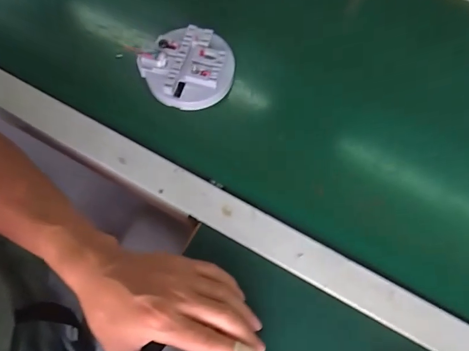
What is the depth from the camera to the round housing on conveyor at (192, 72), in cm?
42.1
